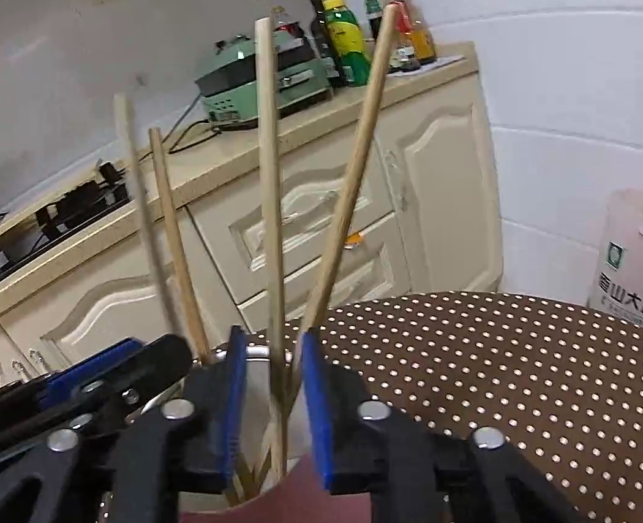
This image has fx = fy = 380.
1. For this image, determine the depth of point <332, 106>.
70.2 cm
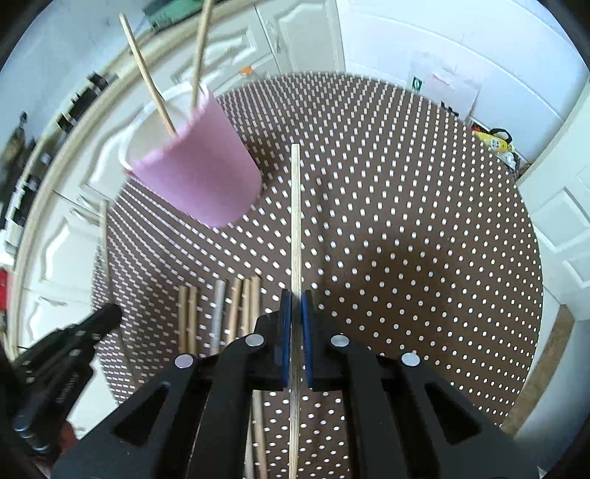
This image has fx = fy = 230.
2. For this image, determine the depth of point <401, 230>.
16.8 cm
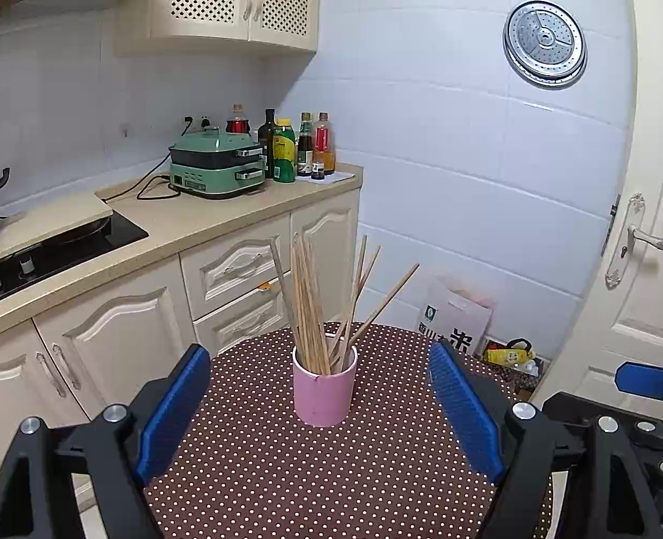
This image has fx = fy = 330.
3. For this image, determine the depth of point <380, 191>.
123.9 cm
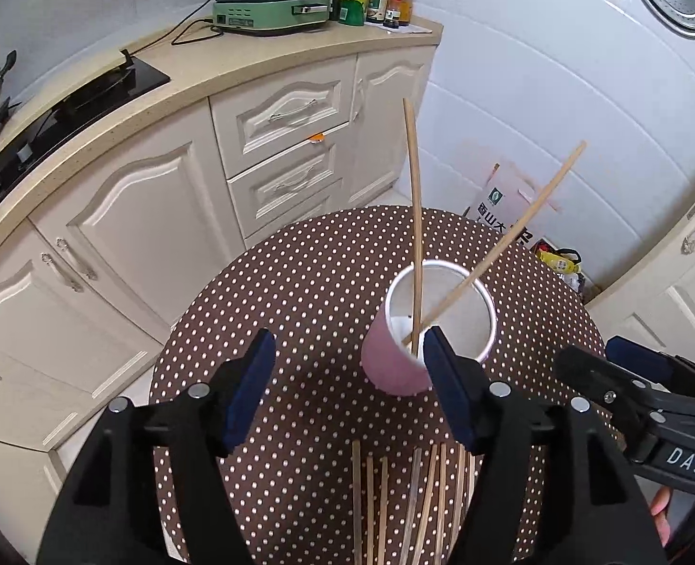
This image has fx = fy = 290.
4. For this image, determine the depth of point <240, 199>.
66.3 cm
